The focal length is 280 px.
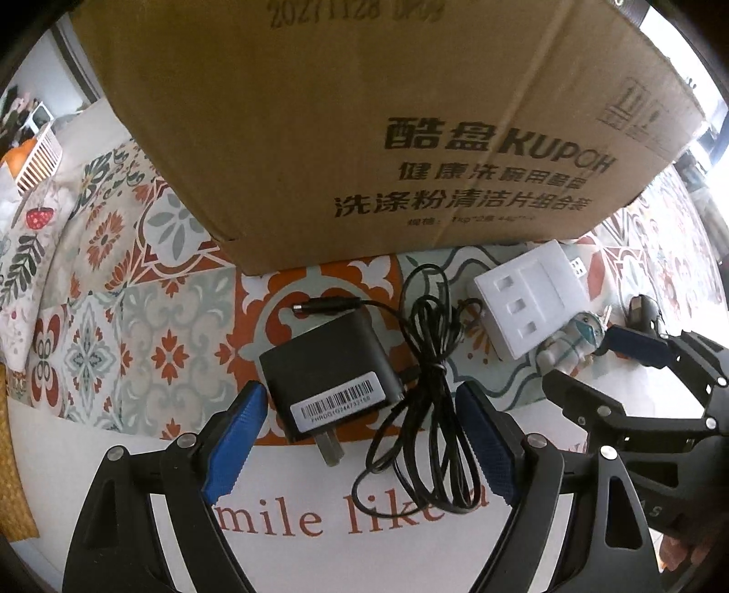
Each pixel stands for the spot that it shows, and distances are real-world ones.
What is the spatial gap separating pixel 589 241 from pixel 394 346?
18.5cm

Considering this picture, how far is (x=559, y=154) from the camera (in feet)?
0.239

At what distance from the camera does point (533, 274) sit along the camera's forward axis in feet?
0.451

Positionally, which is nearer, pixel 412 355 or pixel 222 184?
pixel 222 184

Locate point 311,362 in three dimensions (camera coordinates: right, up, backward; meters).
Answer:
(-0.020, -0.021, -0.111)

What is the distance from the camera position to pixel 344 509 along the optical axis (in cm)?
11.9

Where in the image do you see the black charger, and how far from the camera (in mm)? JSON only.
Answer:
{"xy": [331, 370], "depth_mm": 109}

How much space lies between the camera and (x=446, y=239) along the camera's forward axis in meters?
0.141

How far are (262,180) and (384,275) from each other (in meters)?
0.089

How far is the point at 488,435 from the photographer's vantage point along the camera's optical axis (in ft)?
0.257

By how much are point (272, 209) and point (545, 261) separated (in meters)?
0.149

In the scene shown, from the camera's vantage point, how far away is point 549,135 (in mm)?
64

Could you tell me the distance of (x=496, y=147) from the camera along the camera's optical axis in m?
0.072

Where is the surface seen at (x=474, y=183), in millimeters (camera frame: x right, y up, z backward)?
(43, 48, -93)

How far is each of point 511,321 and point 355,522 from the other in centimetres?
13.4

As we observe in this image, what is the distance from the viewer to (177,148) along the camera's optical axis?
5.4cm

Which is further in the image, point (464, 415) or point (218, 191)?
point (464, 415)

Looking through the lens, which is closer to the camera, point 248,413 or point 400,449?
point 248,413
